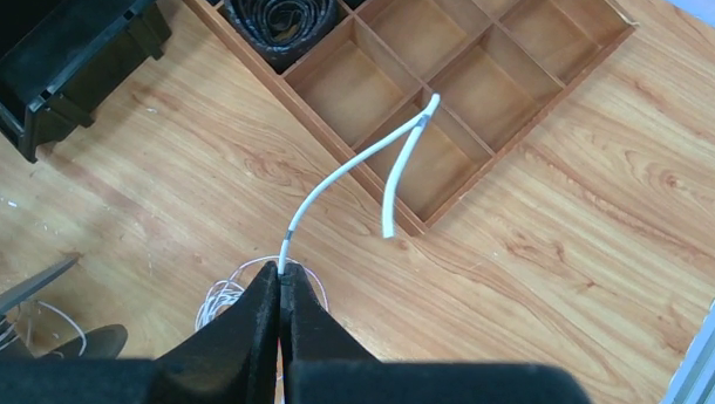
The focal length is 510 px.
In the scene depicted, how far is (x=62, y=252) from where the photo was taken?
1.394ft

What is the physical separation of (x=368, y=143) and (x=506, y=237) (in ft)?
0.49

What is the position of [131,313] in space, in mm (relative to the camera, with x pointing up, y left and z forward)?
(-98, 199, 425)

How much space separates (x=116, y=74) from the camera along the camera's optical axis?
42.8 centimetres

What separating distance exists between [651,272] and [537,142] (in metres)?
0.15

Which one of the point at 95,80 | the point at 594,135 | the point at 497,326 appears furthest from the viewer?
the point at 594,135

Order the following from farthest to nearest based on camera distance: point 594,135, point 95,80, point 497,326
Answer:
1. point 594,135
2. point 497,326
3. point 95,80

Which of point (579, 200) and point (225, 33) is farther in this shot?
point (579, 200)

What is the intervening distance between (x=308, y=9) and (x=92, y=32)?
0.21 metres

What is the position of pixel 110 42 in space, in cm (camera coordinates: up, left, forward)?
(12.5, 19.3, 37.6)

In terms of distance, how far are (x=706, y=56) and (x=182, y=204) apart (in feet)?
1.67

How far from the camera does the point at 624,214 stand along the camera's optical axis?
482 mm

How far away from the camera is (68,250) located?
0.43 m

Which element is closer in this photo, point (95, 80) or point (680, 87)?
point (95, 80)

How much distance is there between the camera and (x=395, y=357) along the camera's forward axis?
444 millimetres

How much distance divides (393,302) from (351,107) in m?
0.18

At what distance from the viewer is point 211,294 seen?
43.4 cm

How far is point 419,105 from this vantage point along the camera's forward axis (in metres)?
0.47

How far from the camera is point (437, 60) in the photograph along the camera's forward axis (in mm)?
478

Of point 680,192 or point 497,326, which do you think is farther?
point 680,192

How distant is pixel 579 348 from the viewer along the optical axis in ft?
1.52

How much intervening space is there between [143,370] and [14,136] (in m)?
0.46

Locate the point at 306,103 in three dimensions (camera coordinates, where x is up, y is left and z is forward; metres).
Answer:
(0.081, 0.043, 0.415)
